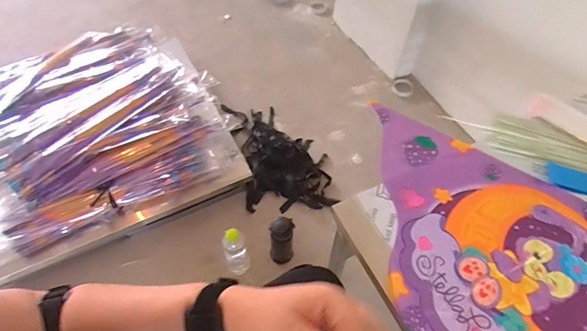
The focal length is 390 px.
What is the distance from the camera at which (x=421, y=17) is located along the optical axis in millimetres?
1360

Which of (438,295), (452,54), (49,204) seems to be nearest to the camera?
(438,295)

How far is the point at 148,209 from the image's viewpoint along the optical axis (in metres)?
1.13

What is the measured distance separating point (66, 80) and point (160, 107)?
451 millimetres

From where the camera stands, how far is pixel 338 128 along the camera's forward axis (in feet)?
4.68

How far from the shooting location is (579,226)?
0.77 metres

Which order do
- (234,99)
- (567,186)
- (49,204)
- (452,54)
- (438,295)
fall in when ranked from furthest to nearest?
(234,99), (452,54), (49,204), (567,186), (438,295)

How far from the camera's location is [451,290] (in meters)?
0.70

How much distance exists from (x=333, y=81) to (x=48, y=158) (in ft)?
3.39

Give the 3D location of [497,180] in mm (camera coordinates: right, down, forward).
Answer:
(429, 32, 820)

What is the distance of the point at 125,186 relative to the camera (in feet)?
3.60

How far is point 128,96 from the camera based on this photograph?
1.19 metres

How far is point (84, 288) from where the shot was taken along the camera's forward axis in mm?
381

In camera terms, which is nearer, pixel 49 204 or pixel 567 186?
pixel 567 186

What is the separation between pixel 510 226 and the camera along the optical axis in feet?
2.51

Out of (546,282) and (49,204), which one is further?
(49,204)

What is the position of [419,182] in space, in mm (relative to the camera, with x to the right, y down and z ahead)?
(263, 34, 813)

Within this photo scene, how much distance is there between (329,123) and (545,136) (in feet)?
2.34

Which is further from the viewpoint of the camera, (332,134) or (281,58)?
(281,58)

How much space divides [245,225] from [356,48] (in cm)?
88.4

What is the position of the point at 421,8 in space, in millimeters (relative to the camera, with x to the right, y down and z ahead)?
(435, -532, 1327)

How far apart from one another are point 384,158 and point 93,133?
807 mm

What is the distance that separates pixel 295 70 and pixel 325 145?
392 mm
